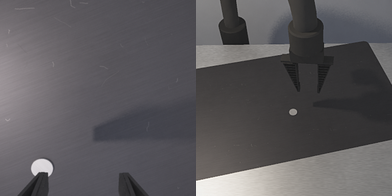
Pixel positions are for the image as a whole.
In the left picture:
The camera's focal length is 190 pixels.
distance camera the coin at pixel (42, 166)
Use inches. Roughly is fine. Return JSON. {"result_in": 7}
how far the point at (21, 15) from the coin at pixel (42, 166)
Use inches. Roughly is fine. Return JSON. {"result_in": 5}
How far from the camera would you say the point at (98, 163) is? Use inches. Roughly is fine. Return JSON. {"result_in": 7}
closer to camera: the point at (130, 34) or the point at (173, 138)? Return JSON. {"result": "point at (130, 34)"}
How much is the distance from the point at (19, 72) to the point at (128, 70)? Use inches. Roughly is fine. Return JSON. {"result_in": 4}
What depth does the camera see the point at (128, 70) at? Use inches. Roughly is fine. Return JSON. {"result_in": 7}
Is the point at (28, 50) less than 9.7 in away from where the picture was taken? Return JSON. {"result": true}
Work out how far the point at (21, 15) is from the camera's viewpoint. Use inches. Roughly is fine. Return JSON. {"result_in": 6}
